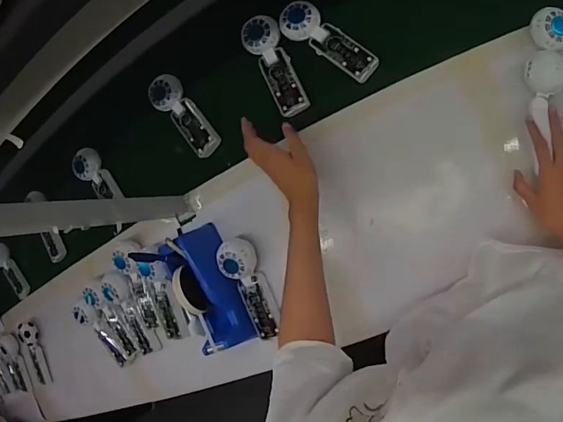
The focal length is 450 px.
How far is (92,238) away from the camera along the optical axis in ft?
2.926

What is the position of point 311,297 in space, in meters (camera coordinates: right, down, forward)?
(0.033, 0.101, 0.516)

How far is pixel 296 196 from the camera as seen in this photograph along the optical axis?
56.1 cm

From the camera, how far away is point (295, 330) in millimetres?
487

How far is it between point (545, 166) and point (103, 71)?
0.825 meters

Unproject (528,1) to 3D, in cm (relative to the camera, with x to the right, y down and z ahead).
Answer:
(33.8, -30.8, 51.5)

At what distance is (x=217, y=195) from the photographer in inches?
29.29

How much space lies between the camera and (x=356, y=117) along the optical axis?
0.645 meters

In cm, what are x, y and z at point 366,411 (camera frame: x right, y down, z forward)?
(6.0, 16.0, 32.2)

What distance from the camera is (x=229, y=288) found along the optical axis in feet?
2.278

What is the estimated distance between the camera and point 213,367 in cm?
77.1

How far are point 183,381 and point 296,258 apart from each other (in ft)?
1.445

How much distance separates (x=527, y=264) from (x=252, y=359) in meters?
0.496

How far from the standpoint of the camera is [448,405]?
9.48 inches

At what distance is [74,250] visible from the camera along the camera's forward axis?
3.020 ft
